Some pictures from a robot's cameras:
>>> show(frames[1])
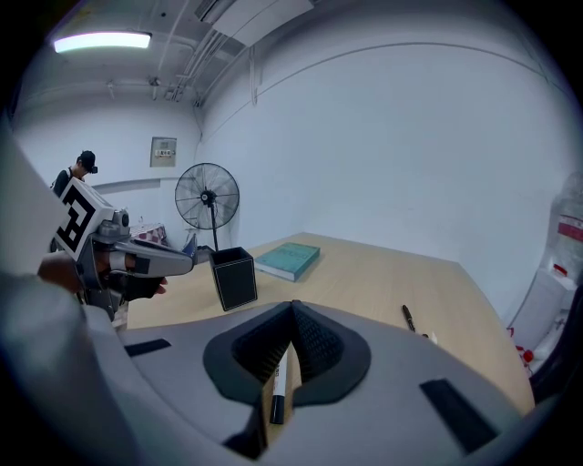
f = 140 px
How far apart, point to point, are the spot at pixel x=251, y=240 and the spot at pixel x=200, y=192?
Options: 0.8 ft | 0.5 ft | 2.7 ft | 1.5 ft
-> 2.7 ft
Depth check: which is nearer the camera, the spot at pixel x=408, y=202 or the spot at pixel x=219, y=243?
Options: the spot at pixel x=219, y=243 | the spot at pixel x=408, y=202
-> the spot at pixel x=408, y=202
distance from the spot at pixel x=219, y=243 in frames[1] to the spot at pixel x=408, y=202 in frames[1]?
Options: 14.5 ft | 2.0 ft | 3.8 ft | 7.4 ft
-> 7.4 ft
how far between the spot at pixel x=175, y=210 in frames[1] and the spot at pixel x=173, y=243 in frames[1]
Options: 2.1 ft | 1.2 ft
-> 2.1 ft
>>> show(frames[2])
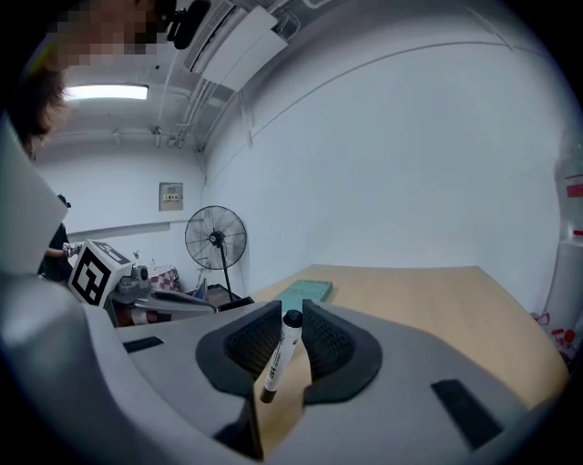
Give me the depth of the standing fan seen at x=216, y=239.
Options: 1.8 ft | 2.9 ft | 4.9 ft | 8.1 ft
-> 4.9 ft
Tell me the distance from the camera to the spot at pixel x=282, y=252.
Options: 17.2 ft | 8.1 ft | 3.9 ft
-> 3.9 ft
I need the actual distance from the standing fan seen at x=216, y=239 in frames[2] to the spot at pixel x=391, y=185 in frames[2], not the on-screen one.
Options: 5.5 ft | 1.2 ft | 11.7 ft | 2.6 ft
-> 5.5 ft
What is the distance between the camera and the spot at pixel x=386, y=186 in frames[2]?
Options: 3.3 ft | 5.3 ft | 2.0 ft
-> 2.0 ft
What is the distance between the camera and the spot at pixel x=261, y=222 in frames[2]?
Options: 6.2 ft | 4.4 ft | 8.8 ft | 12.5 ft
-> 4.4 ft
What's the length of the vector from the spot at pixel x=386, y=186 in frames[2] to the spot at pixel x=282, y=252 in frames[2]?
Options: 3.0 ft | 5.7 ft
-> 3.0 ft
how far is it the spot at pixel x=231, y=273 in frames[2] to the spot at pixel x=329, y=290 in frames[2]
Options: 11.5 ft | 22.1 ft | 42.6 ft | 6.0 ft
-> 6.0 ft
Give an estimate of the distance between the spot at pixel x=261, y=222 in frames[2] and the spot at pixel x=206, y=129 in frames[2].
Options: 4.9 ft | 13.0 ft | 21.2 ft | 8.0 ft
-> 8.0 ft
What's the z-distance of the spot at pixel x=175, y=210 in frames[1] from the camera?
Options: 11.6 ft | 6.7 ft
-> 6.7 ft
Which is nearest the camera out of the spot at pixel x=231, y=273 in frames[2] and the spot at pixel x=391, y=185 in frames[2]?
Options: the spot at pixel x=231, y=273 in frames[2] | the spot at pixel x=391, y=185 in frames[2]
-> the spot at pixel x=391, y=185 in frames[2]
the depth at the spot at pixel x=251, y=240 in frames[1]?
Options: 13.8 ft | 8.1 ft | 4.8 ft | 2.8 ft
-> 4.8 ft
